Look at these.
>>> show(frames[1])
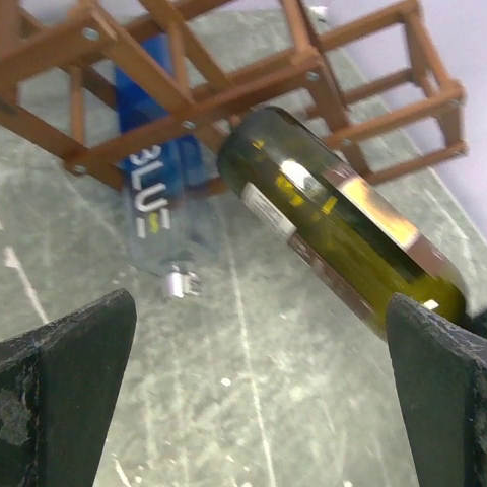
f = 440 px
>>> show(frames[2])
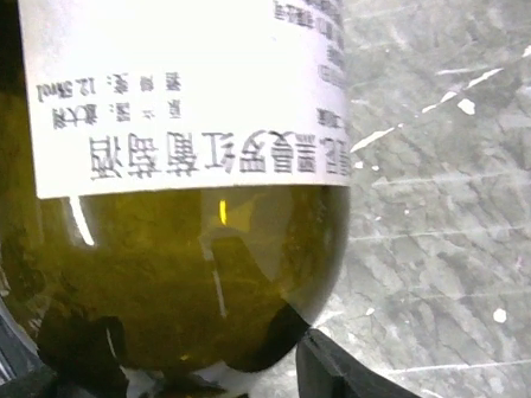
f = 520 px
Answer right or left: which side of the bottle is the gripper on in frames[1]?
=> Left.
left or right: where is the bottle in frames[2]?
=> Left.
